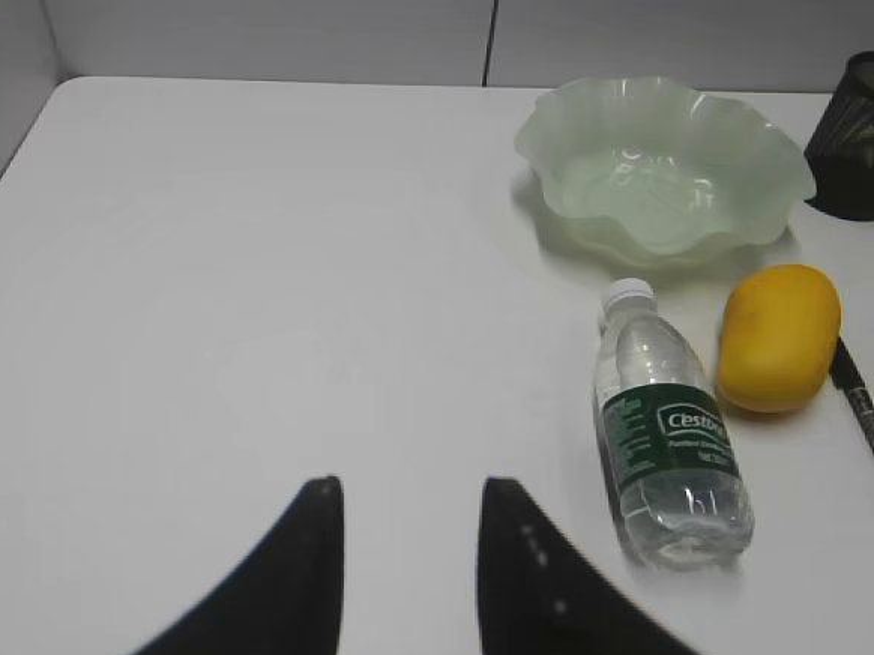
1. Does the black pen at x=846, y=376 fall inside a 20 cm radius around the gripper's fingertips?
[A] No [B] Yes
[A]
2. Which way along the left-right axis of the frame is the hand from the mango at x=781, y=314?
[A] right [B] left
[B]
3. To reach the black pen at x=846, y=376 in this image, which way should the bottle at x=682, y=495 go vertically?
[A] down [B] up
[B]
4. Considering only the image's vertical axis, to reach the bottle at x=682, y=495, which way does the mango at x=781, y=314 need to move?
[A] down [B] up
[A]
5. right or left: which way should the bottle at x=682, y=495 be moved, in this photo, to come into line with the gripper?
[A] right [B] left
[B]
